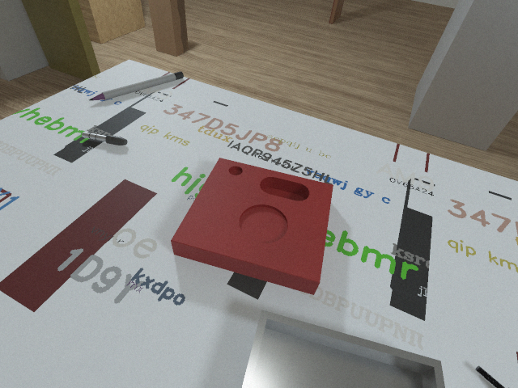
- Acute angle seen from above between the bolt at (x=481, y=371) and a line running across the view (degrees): 49
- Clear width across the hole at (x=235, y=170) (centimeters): 1.4
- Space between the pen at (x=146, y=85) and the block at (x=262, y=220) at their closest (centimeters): 20.3
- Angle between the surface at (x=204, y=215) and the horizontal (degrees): 0
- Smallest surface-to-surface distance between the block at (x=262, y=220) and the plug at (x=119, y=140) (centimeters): 11.3
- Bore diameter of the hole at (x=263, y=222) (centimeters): 4.1
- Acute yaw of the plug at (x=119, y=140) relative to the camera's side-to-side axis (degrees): 10
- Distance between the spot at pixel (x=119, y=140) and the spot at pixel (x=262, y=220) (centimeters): 19.3
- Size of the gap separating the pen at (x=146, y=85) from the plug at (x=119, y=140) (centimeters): 7.4
